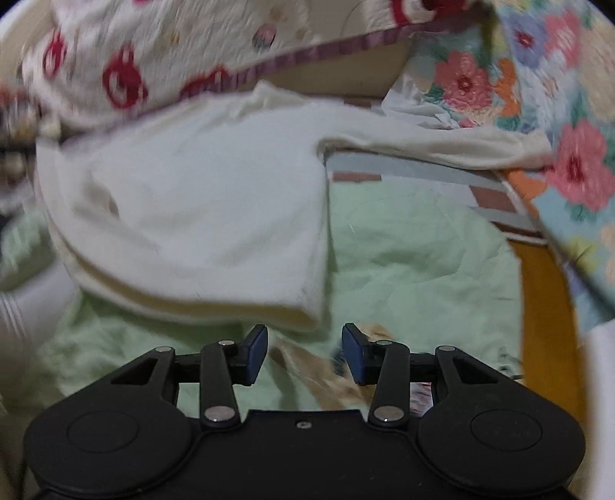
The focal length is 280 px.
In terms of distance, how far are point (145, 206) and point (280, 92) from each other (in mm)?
455

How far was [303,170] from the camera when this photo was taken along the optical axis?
1.012 ft

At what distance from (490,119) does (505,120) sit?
2.76 inches

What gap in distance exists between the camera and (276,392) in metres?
0.174

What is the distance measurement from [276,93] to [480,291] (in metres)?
0.610

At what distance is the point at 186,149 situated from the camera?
46.9cm

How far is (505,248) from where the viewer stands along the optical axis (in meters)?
0.219

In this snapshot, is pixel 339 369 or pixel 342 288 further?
pixel 342 288

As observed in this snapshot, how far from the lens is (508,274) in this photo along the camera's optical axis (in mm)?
207

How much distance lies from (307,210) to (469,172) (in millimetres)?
313

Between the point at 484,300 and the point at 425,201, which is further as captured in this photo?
the point at 425,201

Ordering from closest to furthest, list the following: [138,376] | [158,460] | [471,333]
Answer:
[158,460] → [138,376] → [471,333]

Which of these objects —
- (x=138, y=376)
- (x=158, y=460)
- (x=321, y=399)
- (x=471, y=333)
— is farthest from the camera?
(x=471, y=333)

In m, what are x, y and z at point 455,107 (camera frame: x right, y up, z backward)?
(0.389, 0.398, -0.574)

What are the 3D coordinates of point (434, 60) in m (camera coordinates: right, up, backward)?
(0.328, 0.508, -0.526)

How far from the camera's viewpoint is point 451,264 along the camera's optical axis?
0.224 meters

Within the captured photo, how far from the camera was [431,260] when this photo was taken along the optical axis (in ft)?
0.749

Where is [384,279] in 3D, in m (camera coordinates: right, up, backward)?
(0.068, -0.014, -0.235)

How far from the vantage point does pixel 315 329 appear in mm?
193

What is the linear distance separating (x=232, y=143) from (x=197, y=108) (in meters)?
0.292

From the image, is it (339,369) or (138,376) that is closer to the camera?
(138,376)

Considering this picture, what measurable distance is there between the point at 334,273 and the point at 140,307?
0.169 meters

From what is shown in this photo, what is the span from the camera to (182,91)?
0.730m
